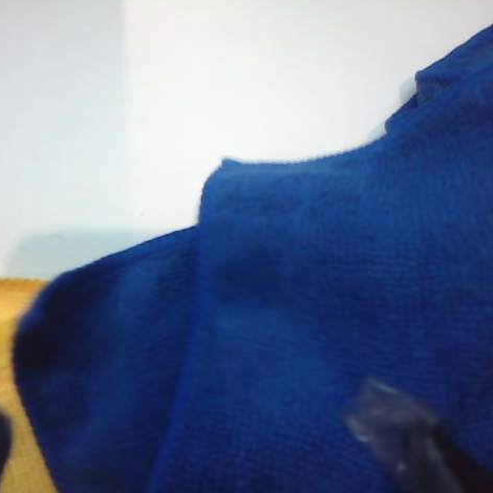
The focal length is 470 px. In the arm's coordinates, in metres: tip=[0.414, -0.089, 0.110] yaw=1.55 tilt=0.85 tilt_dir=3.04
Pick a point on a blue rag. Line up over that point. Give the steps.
Blue rag: at (196, 361)
Going straight down, the gripper lands at: (204, 428)
Error right in the image ≈ -0.003 m
Error up in the image ≈ 0.017 m
Image right, in the arm's axes = (cos(yaw), sin(yaw)) = (cos(1.55), sin(1.55)) = (0.021, 1.000)
Image up, in the arm's axes = (-sin(yaw), cos(yaw)) = (-1.000, 0.021)
Move = error right × image right + error up × image up = -0.003 × (0.021, 1.000) + 0.017 × (-1.000, 0.021) = (-0.017, -0.003) m
New position = tip + move = (0.414, -0.089) + (-0.017, -0.003) = (0.397, -0.092) m
Distance to move = √((-0.017)² + (-0.003)²) = 0.017 m
Lined up already (within 0.02 m)? 0.017 < 0.02, so yes
